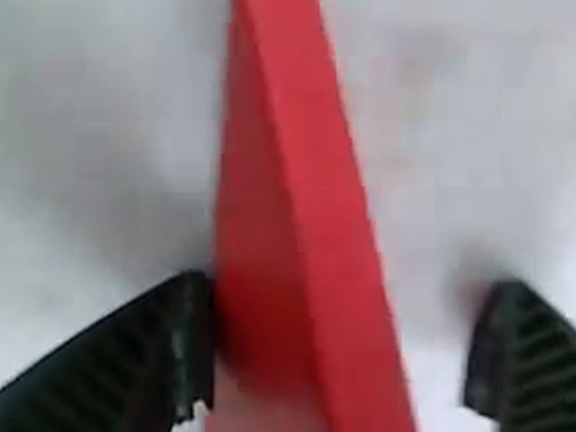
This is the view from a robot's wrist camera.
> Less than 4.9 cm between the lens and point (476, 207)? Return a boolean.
false
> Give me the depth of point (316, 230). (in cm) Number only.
9.7
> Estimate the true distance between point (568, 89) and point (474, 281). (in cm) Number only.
3.0
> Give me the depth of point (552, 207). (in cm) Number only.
11.8
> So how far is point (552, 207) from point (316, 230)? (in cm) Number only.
3.7
